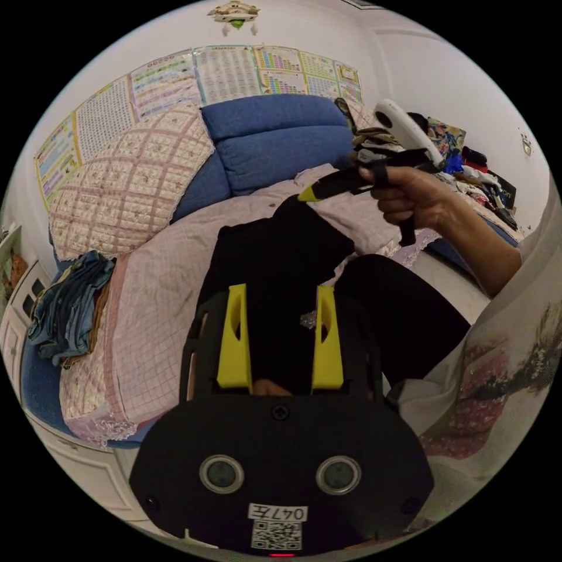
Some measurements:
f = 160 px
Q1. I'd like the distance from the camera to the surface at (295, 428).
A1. 4.2 centimeters

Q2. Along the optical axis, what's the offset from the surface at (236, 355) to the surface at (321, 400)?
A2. -2.2 centimeters

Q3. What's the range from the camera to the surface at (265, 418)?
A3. 4.5 centimeters

